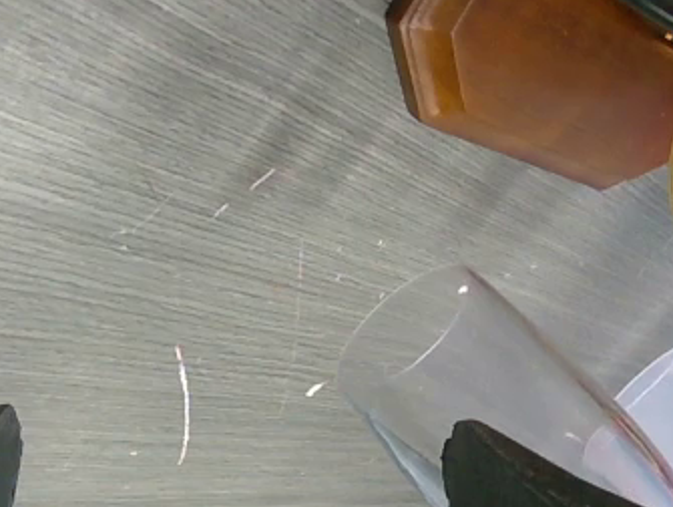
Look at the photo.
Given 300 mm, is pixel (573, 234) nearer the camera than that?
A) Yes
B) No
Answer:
B)
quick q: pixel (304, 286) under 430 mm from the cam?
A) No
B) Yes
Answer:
B)
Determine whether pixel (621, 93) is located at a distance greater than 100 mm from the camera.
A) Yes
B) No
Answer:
A)
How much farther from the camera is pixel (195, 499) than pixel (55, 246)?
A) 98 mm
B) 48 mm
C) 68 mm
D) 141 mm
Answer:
D)
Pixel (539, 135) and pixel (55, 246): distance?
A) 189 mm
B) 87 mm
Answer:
A)
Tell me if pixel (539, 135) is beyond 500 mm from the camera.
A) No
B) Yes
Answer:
A)
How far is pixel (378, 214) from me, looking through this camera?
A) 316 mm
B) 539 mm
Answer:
A)
